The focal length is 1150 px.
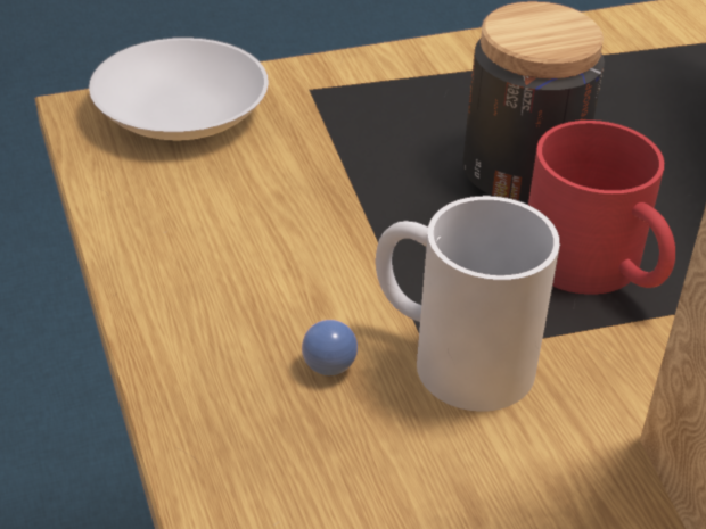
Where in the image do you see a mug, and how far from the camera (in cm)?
(474, 310), 62.4 cm

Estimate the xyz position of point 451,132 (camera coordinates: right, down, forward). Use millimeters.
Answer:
(77, -103, 896)

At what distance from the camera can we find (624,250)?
73.7 cm

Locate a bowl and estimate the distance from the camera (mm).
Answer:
(179, 88), 928 mm

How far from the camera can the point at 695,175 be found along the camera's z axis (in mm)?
861

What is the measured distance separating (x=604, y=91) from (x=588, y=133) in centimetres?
19.7

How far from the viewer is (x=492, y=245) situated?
0.681m

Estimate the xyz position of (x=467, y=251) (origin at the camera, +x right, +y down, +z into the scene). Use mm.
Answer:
(68, -7, 684)

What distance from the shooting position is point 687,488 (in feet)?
1.984

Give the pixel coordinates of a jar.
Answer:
[527, 90]

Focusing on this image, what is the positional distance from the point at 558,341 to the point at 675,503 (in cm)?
13.7

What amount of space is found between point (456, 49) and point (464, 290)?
428 millimetres

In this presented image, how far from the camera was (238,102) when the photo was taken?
35.71 inches

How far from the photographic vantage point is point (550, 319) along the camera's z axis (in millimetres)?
736

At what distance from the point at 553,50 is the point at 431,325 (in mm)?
223

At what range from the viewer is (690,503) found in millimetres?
603

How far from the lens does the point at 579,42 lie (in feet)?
2.515
